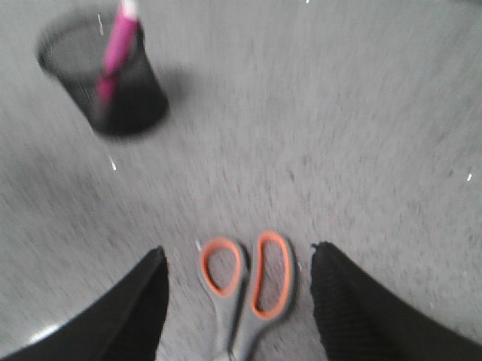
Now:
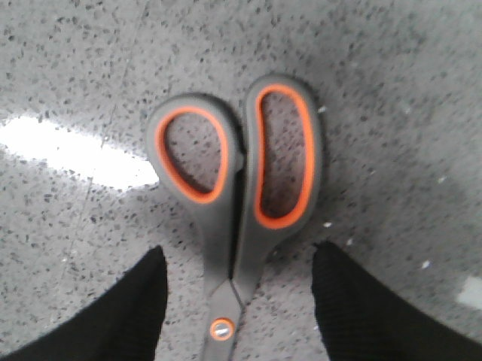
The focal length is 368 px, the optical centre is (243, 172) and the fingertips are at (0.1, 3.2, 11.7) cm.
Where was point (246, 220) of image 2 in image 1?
[245, 311]
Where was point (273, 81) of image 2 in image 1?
[269, 231]
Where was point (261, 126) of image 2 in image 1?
[261, 257]
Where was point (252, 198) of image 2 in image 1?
[251, 296]
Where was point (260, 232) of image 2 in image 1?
[253, 319]
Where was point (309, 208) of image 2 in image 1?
[285, 307]
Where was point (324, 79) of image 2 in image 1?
[298, 236]
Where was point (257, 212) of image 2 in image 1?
[253, 306]
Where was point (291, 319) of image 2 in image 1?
out of view
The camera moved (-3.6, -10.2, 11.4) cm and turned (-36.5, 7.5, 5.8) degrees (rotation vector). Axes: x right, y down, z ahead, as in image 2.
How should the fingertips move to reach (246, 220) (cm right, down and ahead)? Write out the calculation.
In image 1: (245, 311)
Lens distortion: small
With the camera's turn undone = (245, 311) rotated by (36.5, -7.5, -5.8) degrees = (197, 70)
Disparity in y = 70 − 220 = -150 px
Pixels from centre = 70 − 172 = -102 px
Depth = (focal length × move down − pixels from centre × move ahead) ÷ disparity = (368 × (-10.2) − (-102) × 11.4) ÷ (-150) = (-3753.6 − (-1162.8)) ÷ (-150) = -2590.8 ÷ (-150) = 17.3 cm
Right of the camera = (x − centre x) × depth ÷ focal length = (246 − 243) × 17.3 ÷ 368 = 0.1 cm
Down from the camera = (y − centre y) × depth ÷ focal length = (220 − 172) × 17.3 ÷ 368 = 2.3 cm
Offset = (right, down, depth) − fingertips = (0.1, 2.3, 17.3) − (0.1, 3.2, 11.7) = (0.0, -0.9, 5.6) cm
Between the fingers? no
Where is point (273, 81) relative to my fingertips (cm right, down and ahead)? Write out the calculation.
In image 1: (269, 231)
Lens distortion: small
With the camera's turn undone = (269, 231) rotated by (36.5, -7.5, -5.8) degrees = (213, -19)
Disparity in y = -19 − 81 = -100 px
Pixels from centre = -19 − 172 = -191 px
Depth = (focal length × move down − pixels from centre × move ahead) ÷ disparity = (368 × (-10.2) − (-191) × 11.4) ÷ (-100) = (-3753.6 − (-2177.4)) ÷ (-100) = -1576.2 ÷ (-100) = 15.8 cm
Right of the camera = (x − centre x) × depth ÷ focal length = (273 − 243) × 15.8 ÷ 368 = 1.3 cm
Down from the camera = (y − centre y) × depth ÷ focal length = (81 − 172) × 15.8 ÷ 368 = -3.9 cm
Offset = (right, down, depth) − fingertips = (1.3, -3.9, 15.8) − (0.1, 3.2, 11.7) = (1.2, -7.1, 4.1) cm
Between the fingers? no
